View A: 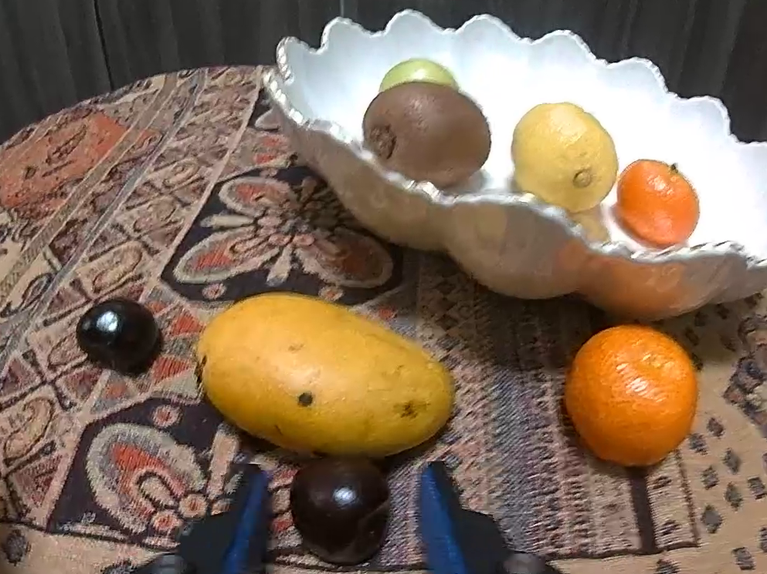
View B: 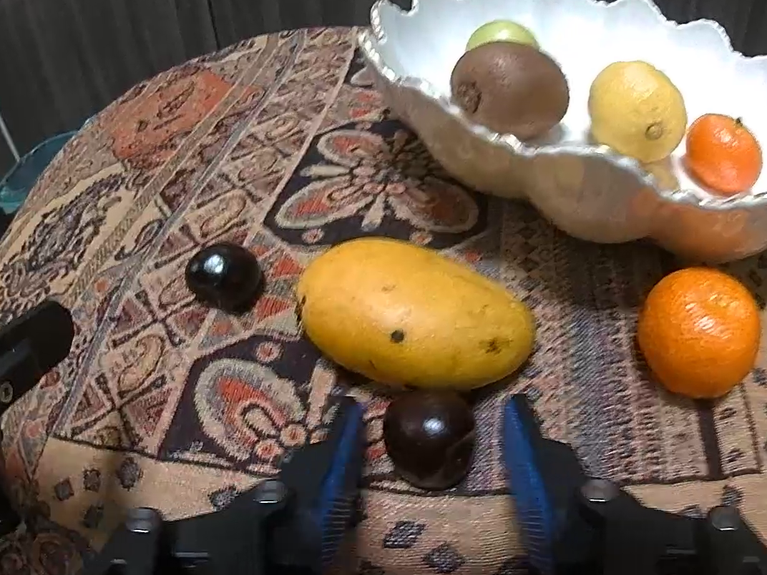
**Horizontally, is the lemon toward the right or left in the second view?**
Right

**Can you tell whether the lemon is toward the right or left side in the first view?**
Right

